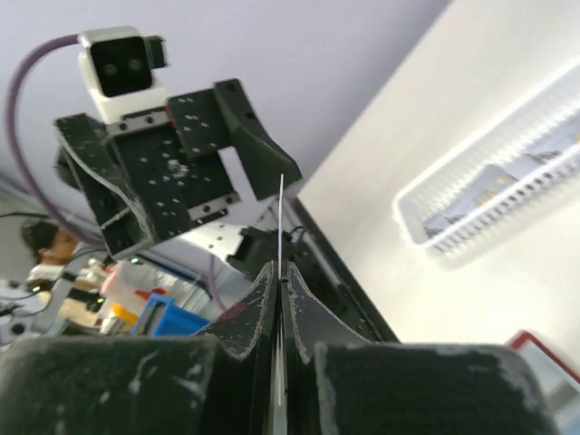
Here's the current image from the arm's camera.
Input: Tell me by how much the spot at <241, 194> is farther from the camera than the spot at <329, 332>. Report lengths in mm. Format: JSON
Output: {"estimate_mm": 760}
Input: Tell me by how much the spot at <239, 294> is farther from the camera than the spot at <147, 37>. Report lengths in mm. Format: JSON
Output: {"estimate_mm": 515}
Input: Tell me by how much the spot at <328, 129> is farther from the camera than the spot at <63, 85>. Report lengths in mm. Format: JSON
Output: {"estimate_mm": 190}
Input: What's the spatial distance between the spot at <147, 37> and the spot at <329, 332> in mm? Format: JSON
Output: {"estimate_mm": 260}
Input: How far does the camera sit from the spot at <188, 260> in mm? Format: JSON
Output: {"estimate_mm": 878}
